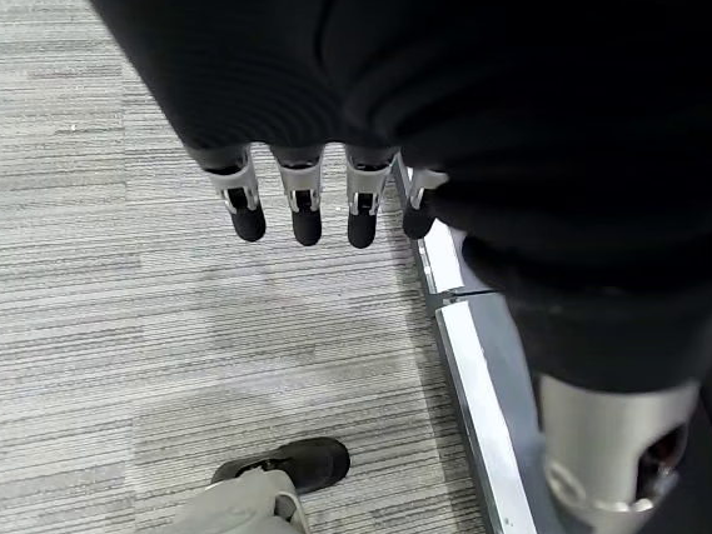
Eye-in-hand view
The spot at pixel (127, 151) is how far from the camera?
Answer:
66.4 centimetres.
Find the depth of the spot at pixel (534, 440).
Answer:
44.8 centimetres.
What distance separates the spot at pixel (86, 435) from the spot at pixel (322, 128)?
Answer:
60.2 centimetres.
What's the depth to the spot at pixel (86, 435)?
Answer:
50.2 centimetres.
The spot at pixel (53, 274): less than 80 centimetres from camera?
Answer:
Yes.
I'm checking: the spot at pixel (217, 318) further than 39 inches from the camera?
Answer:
No.
